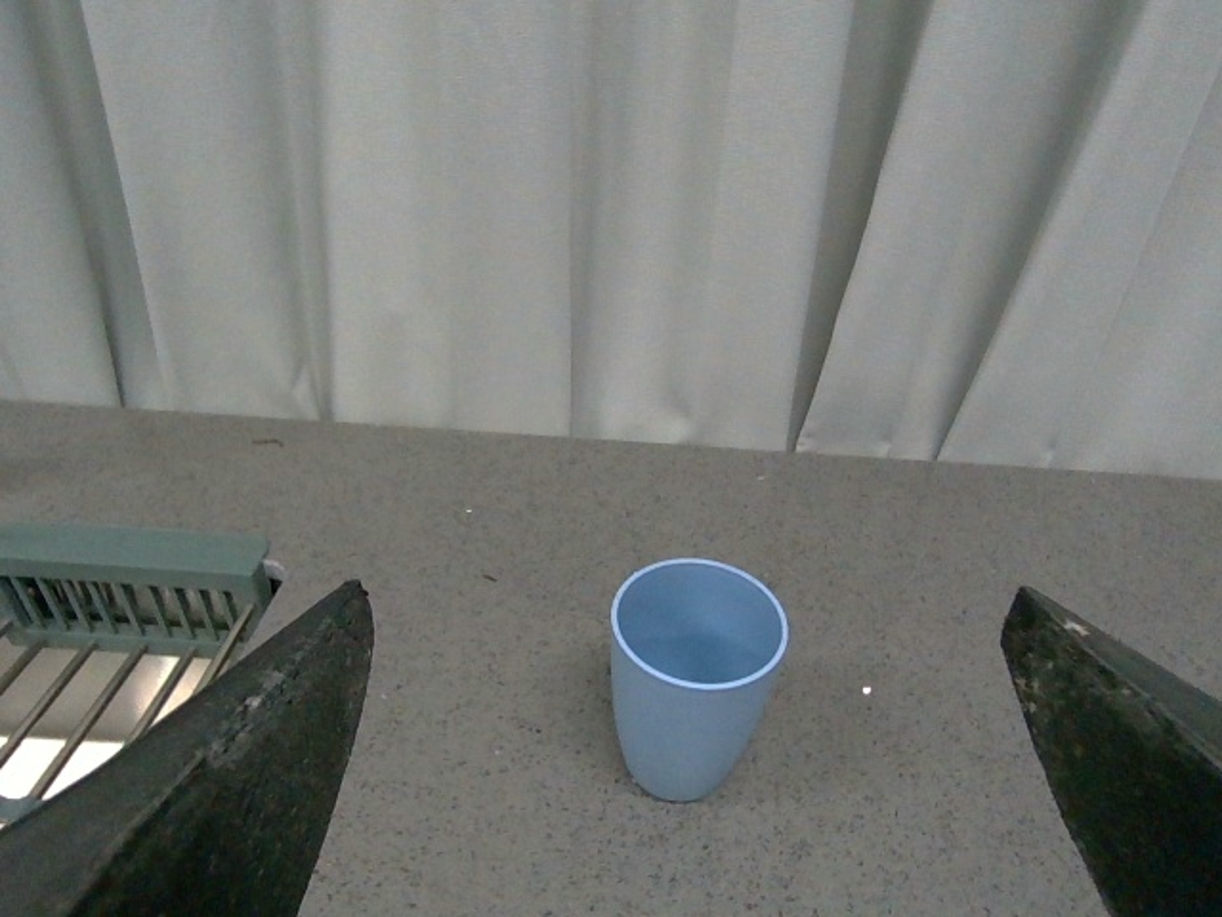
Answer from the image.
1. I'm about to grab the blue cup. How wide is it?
Around 6.9 centimetres
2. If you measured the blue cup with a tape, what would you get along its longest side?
Around 11.5 centimetres
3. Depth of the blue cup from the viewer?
Around 39.2 centimetres
